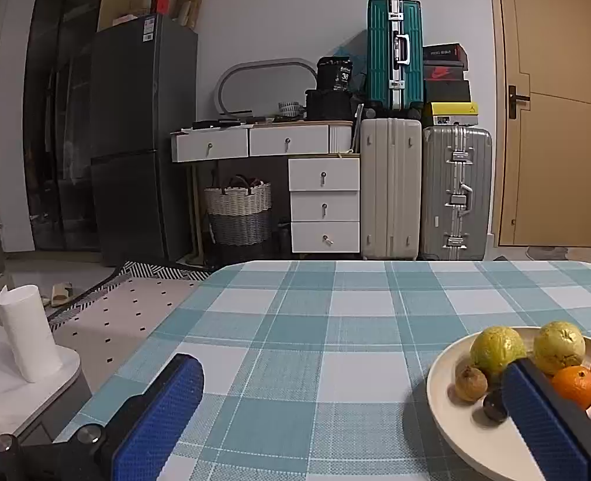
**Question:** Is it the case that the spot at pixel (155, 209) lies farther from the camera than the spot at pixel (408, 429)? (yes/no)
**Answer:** Yes

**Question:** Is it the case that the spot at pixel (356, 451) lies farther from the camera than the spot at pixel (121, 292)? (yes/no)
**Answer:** No

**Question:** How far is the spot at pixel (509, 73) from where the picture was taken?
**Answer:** It's 1.80 metres away.

